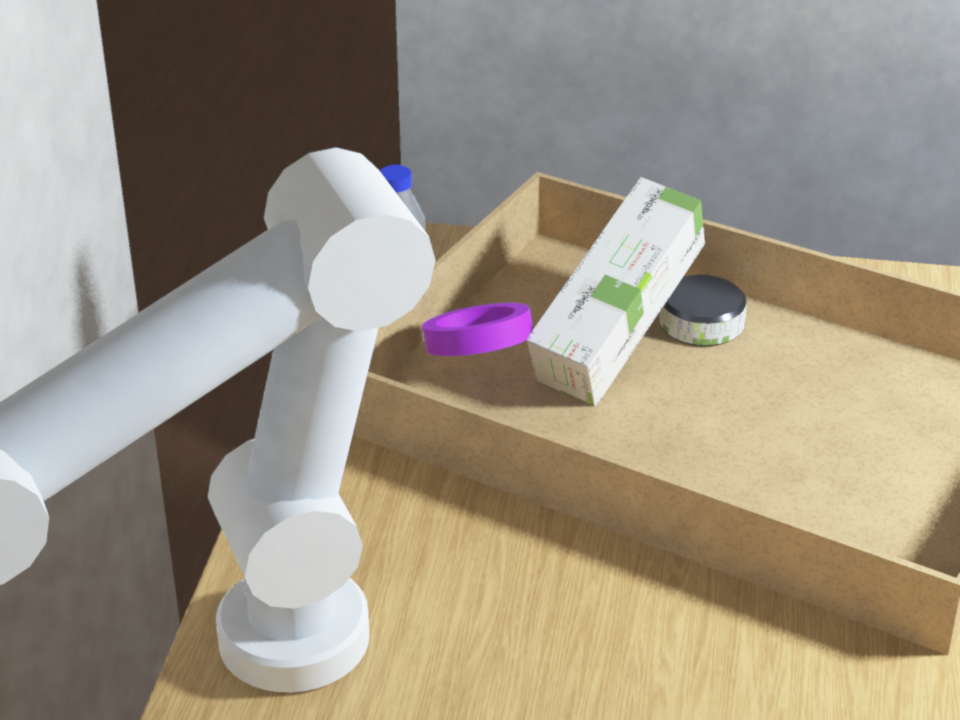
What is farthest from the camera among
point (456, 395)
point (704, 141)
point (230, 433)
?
point (230, 433)

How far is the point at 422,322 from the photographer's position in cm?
182.9

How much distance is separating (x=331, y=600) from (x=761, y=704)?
34.6 centimetres

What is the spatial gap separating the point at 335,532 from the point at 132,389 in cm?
22.9

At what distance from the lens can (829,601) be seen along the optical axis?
1523 millimetres

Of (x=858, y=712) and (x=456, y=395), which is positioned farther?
(x=456, y=395)

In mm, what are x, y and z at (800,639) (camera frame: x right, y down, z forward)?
(259, 226, 1502)

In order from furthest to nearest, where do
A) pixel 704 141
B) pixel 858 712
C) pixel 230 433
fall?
1. pixel 230 433
2. pixel 704 141
3. pixel 858 712

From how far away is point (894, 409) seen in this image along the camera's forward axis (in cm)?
174.8

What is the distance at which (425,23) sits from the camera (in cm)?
222.2

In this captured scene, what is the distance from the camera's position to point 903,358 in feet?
5.957

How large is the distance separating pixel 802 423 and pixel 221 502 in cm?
58.9

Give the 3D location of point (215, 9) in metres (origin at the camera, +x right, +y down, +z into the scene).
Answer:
(-0.600, -0.795, 4.208)

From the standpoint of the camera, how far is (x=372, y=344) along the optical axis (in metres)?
1.341

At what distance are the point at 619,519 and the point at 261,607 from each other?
1.099 ft

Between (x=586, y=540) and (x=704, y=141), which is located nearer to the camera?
(x=586, y=540)

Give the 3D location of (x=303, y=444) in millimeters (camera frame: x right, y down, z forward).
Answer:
(-129, 62, 1353)

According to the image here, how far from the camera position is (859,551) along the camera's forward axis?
58.24 inches

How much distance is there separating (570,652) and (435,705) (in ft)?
0.400

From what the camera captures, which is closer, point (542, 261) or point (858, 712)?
point (858, 712)

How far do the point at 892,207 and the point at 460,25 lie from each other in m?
0.569

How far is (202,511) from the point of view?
9.100 ft

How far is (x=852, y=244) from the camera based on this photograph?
7.544 feet
